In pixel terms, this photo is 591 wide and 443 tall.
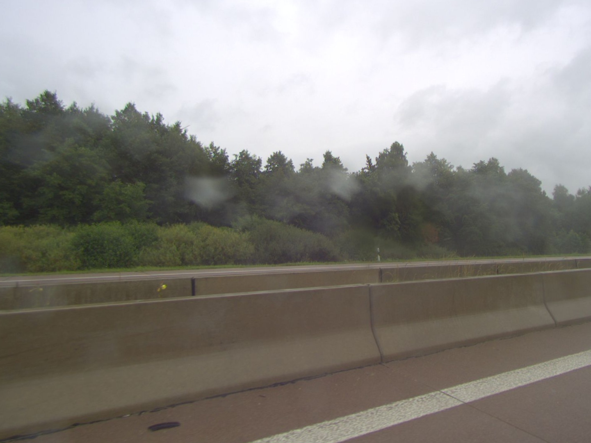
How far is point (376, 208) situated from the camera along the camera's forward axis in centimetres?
5550

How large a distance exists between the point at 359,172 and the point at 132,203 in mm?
31937

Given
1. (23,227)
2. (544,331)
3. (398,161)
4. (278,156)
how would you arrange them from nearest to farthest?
(544,331) → (23,227) → (278,156) → (398,161)

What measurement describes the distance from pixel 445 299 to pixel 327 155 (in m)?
58.3

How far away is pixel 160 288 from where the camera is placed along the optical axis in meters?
5.63

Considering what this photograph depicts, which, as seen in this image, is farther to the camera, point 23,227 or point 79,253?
point 23,227

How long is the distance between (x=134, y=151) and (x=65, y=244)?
2446 centimetres

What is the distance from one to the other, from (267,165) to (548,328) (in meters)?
55.9

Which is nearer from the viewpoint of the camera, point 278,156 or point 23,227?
point 23,227

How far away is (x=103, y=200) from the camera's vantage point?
36631 mm

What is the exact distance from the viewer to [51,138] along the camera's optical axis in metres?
39.5

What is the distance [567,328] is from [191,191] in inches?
1799

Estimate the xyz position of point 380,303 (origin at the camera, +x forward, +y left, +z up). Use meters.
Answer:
(4.70, -1.00, -0.92)

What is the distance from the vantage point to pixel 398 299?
485 centimetres

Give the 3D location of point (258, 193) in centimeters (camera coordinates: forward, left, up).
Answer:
(4752, 424, 314)

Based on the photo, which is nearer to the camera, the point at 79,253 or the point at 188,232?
the point at 79,253

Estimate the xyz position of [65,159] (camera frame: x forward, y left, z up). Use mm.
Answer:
(37017, 20382, 5314)

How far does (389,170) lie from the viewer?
65.3 metres

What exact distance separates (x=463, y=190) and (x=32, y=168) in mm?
64159

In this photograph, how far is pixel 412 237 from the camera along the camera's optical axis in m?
59.1

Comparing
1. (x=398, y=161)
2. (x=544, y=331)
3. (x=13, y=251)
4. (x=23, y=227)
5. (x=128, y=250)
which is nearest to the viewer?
(x=544, y=331)

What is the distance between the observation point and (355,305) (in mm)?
4549

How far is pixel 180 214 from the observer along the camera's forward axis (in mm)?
49695
